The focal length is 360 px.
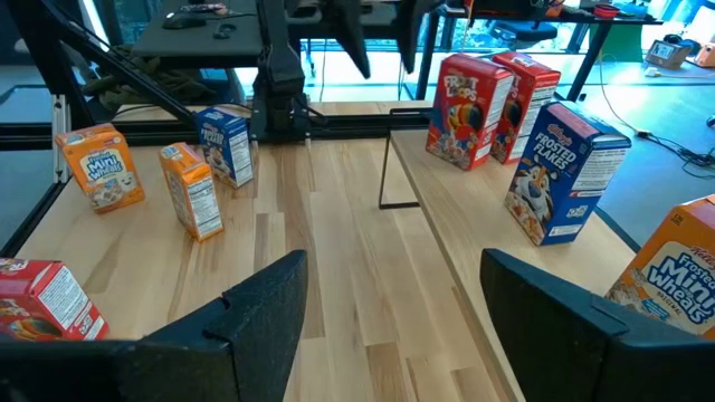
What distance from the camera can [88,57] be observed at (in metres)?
0.60

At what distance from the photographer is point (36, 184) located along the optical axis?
604 mm

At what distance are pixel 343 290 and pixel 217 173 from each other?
0.32 metres

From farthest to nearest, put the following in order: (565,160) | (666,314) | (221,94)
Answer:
(221,94) > (565,160) > (666,314)

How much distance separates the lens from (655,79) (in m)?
3.86

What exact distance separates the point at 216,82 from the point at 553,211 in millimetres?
1116

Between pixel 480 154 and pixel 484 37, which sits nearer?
pixel 480 154

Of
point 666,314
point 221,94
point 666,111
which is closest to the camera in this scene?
point 666,314

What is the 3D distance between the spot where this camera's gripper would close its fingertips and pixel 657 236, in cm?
23.9

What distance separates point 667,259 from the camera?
245 millimetres

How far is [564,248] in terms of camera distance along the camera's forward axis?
36.7cm

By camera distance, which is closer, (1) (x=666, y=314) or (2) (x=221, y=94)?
(1) (x=666, y=314)

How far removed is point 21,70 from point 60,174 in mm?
3342

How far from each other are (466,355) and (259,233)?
33.7 cm

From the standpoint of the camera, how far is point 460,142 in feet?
1.47

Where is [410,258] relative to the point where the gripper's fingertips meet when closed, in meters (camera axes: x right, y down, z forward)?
(0.058, 0.067, 0.431)

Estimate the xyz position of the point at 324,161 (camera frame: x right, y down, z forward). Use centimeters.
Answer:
(-8.0, -7.9, 72.0)

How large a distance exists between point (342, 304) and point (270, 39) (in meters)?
0.47

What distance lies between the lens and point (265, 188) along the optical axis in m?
0.64

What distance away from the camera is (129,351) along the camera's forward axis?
0.124ft

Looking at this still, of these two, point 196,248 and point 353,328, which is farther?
point 196,248

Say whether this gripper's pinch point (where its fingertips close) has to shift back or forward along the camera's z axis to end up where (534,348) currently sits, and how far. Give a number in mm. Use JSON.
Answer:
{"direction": "back", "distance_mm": 32}

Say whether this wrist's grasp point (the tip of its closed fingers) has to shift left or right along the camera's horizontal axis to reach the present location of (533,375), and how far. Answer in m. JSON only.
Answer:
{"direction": "right", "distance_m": 0.026}

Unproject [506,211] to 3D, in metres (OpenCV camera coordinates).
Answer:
(0.160, 0.012, 0.406)

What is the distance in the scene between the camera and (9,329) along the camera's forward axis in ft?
1.14

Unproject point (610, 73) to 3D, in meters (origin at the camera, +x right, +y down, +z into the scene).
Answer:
(2.684, -1.396, 3.912)

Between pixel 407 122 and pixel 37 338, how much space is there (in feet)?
2.37
